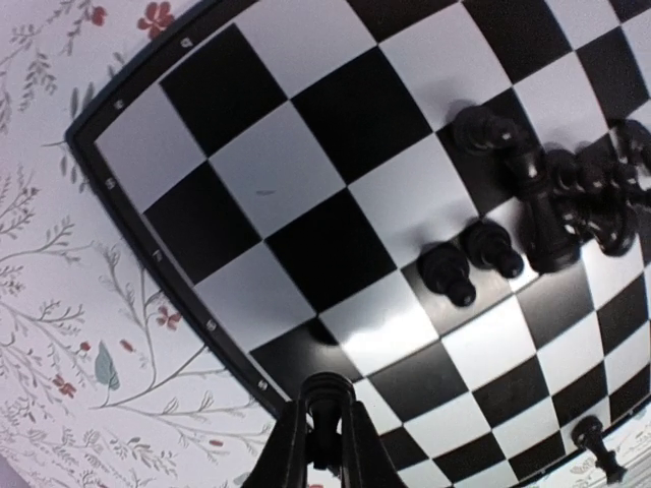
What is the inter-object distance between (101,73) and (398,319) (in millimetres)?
151

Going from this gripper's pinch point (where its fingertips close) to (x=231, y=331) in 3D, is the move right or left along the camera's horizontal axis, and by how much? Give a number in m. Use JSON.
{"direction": "left", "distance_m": 0.034}

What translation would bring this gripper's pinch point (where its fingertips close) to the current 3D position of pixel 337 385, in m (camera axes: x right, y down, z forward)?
(0.004, -0.009, 0.002)

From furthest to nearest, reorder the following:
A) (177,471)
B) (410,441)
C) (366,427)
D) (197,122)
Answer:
(177,471) → (410,441) → (197,122) → (366,427)

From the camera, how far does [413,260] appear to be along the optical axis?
0.109 metres

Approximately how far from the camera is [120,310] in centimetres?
14.0

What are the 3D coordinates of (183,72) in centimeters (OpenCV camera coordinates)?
(-4.4, -5.3, 9.6)

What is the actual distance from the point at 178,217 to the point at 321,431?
0.262ft

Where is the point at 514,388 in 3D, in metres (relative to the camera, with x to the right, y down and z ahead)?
(0.081, 0.064, 0.123)

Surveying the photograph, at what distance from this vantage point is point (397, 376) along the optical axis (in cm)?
12.2

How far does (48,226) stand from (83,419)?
131 millimetres

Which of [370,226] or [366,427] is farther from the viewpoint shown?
[370,226]

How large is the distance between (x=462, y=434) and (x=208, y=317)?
0.397 feet

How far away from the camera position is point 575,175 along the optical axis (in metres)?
0.084

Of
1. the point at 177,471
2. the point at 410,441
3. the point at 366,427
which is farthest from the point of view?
the point at 177,471

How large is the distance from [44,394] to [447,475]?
0.254 meters

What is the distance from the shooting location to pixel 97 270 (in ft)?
0.445

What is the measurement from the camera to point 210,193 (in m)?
0.106

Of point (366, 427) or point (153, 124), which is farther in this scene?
point (153, 124)

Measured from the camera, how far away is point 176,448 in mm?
166

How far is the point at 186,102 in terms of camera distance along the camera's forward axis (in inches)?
3.88

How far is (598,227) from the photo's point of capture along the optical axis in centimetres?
9.1

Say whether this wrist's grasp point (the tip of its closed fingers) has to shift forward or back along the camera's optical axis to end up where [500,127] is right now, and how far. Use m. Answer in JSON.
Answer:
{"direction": "back", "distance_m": 0.018}

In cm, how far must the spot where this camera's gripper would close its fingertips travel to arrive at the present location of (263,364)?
3.8

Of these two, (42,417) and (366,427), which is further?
(42,417)

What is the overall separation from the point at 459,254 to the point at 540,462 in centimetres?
14.5

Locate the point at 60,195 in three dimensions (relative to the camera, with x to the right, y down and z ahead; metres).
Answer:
(-0.120, -0.020, 0.126)
